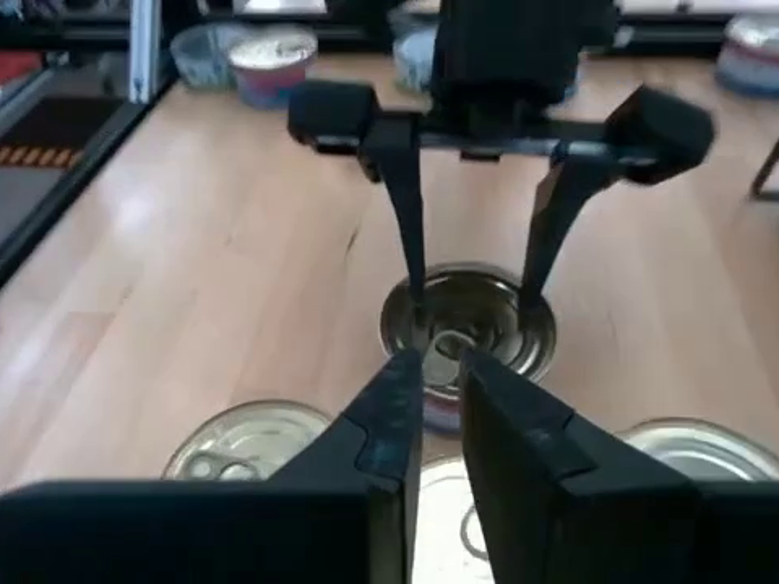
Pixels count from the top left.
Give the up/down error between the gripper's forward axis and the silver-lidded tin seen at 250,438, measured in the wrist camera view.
11.1 centimetres down.

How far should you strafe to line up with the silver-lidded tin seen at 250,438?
7.8 centimetres to the left.

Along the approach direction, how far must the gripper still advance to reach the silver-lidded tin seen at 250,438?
13.4 centimetres.

